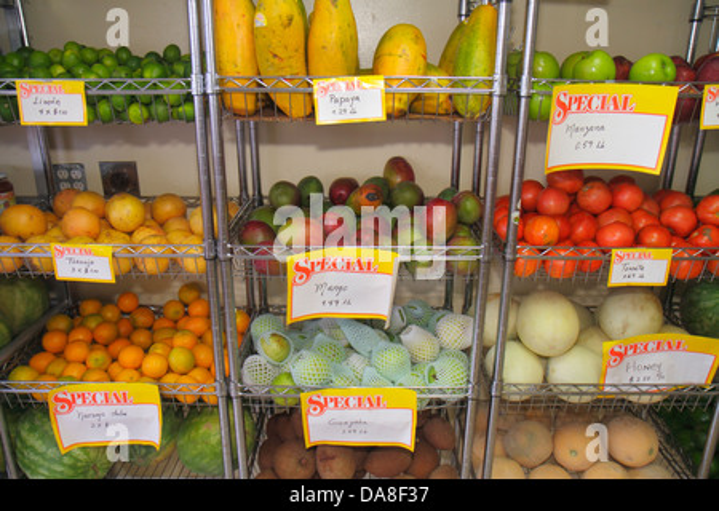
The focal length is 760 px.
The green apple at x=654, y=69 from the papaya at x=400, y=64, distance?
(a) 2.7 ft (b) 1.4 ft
(b)
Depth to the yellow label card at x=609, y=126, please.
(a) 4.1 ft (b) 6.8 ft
(a)
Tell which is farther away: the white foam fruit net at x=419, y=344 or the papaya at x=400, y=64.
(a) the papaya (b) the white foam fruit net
(b)
